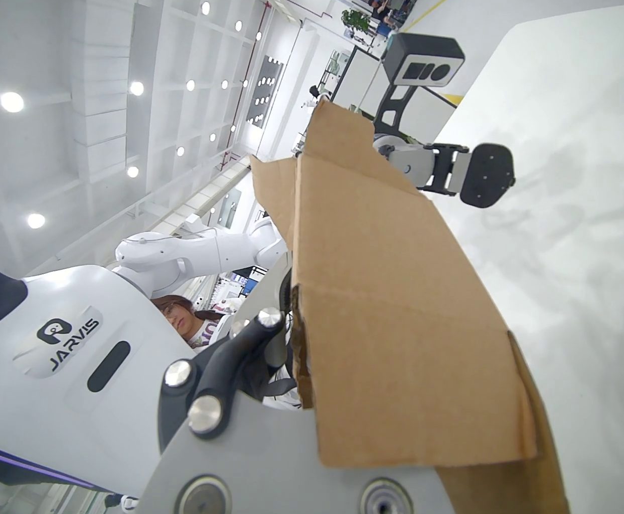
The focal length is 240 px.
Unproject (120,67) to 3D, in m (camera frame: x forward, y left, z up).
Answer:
(3.202, 2.933, 2.894)

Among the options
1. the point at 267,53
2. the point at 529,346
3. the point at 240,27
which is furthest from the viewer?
the point at 267,53

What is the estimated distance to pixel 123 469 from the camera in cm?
28.6

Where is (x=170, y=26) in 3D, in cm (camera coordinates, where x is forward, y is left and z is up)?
(337.9, 229.4, 374.3)

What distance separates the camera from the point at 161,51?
3.50 m

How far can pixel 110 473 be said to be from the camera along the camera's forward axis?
0.28 meters

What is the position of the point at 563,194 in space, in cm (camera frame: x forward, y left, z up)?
(23.3, -26.5, 6.5)

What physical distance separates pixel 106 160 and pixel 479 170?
5.40 meters

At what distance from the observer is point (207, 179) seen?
632.3 centimetres

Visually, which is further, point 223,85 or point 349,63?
point 223,85

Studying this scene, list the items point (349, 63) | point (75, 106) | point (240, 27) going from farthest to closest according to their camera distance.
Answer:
point (240, 27) → point (75, 106) → point (349, 63)

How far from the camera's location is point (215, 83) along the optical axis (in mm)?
5012

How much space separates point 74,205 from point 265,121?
4503mm

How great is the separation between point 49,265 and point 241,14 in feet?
20.01

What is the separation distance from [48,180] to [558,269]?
5.28 meters

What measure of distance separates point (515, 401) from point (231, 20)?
685.3 centimetres

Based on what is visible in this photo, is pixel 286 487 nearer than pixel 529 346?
Yes

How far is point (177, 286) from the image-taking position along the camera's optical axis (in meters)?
0.52

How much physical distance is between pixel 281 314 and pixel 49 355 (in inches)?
13.66

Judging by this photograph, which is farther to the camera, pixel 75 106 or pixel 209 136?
pixel 209 136

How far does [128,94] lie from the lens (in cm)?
365.8

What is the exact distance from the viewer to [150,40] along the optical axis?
326.7 centimetres

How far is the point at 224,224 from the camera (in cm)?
614.1
